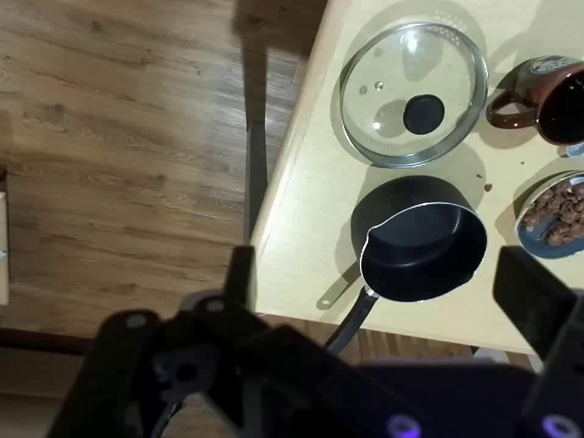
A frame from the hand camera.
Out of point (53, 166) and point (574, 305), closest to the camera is point (574, 305).
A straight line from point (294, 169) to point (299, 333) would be 24.2 in long.
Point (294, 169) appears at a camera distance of 27.7 in.
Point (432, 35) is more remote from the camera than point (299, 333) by 19.8 in.
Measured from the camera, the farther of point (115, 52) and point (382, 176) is point (115, 52).
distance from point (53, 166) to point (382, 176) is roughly 50.0 in
